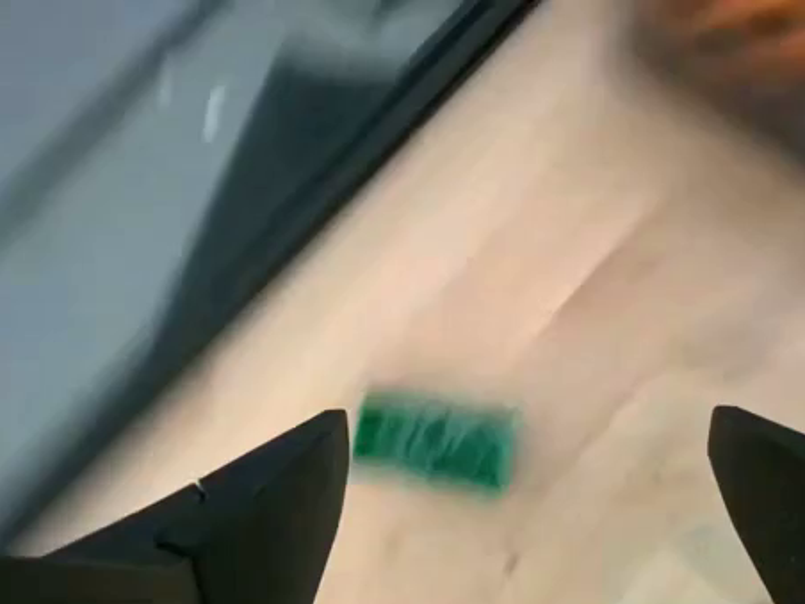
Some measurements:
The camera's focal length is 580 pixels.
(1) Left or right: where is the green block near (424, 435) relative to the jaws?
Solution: left
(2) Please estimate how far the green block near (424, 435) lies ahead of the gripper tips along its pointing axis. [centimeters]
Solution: 13.6
